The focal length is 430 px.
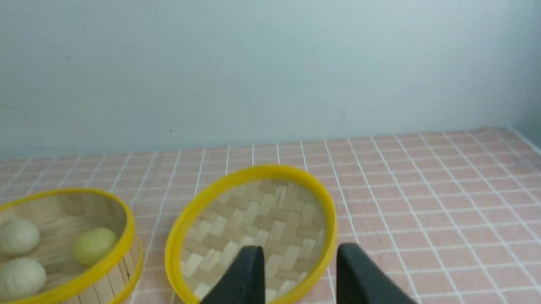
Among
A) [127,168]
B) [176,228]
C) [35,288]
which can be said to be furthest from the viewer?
[127,168]

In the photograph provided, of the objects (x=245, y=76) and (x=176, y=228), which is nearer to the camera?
(x=176, y=228)

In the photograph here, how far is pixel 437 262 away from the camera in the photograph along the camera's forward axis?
1.735 ft

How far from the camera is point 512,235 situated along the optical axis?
1.838 ft

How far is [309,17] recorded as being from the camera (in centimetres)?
71.1

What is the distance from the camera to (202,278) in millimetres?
532

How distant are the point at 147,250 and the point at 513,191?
553 mm

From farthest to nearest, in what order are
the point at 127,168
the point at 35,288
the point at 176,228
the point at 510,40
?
the point at 127,168 > the point at 510,40 > the point at 176,228 > the point at 35,288

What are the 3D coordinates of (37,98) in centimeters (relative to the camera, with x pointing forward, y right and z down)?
(78.5, -41.8, -9.6)

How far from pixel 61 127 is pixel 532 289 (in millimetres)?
794

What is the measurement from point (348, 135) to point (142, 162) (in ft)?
1.328

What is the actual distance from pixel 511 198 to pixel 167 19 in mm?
609

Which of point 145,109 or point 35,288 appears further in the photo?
point 145,109

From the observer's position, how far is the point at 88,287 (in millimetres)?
474

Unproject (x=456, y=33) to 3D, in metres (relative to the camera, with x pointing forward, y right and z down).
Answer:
(0.723, 0.315, -0.200)

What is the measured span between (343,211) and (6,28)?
2.053 feet

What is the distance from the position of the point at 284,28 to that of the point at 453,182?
0.375 metres

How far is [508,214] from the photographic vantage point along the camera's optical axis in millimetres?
600

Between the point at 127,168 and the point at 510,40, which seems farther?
the point at 127,168

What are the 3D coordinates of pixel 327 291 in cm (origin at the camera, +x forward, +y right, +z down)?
(50.4, 6.8, 16.7)

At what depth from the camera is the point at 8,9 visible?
709mm

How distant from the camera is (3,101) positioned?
0.789 meters

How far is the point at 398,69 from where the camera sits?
75.4 cm
